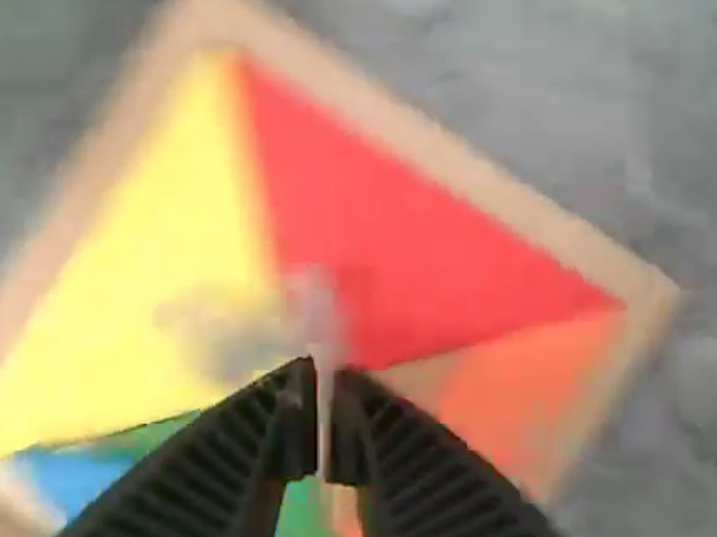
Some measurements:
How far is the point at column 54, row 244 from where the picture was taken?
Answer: Around 0.147 m.
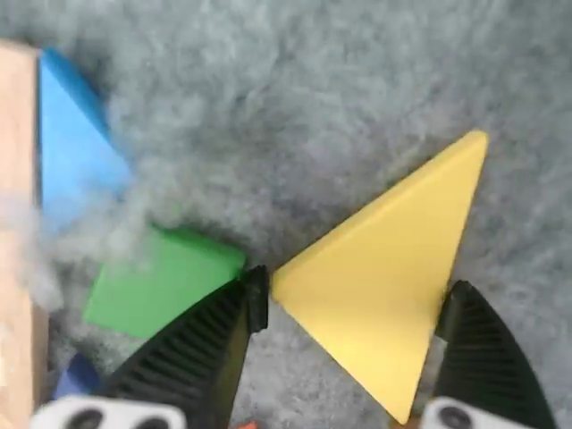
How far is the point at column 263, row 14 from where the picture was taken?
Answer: Around 0.095 m.
